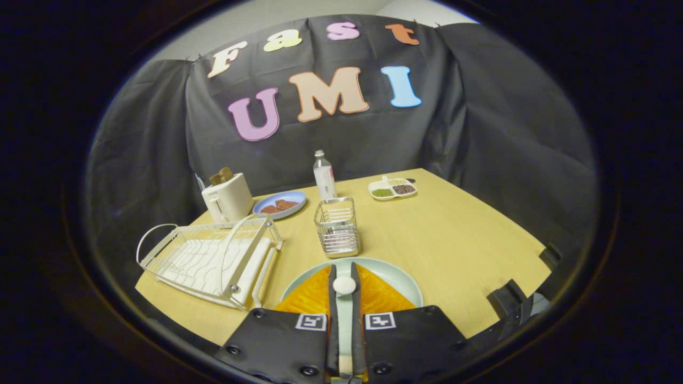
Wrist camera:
So how far away from us is the spot at (x=475, y=190) in this picture? Tell me briefly.

Depth: 824 millimeters.

Roughly how far is the spot at (x=405, y=168) from the spot at (x=475, y=190) in the actual scene? Tell me briefly.

That's roughly 472 millimeters.

How far off is the spot at (x=412, y=225) from whoever took this picture? Tell me briefly.

About 418 millimeters.

What's the z-distance of the spot at (x=244, y=82) from the camera? Tell me briefly.

Close to 611 millimeters.

Estimate how far from the lens the spot at (x=340, y=183) is. Tell me briefly.

About 790 millimeters from the camera.

What's the spatial distance between the spot at (x=340, y=183) and the spot at (x=244, y=82)? Tell me briefly.

Best guess: 851 millimeters.

Could you estimate how far the spot at (x=345, y=71) is from the camera? Tell me briefly.

Estimated at 647 millimeters.

